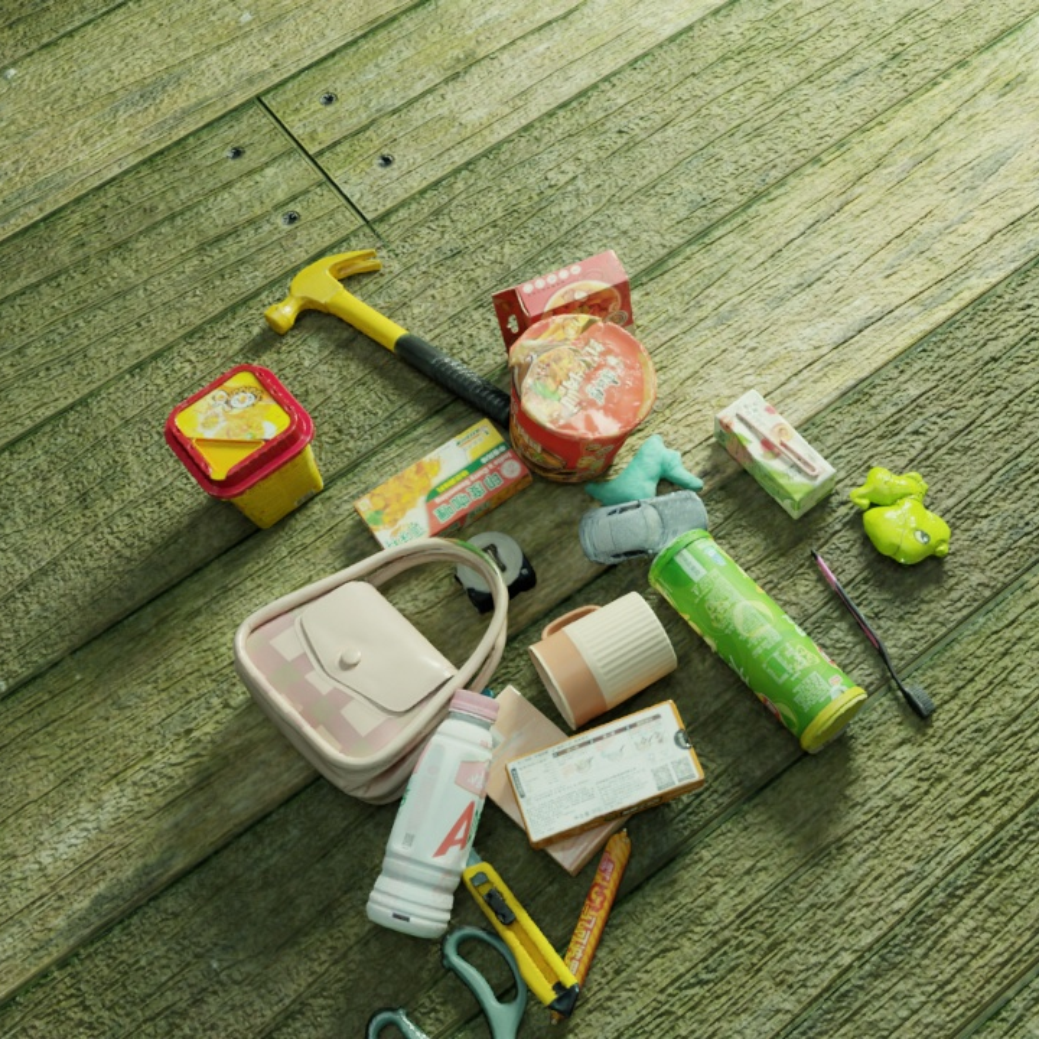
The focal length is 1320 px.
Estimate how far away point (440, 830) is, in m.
1.057
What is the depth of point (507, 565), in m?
1.211
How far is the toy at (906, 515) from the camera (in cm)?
122.5
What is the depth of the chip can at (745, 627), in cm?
116.0
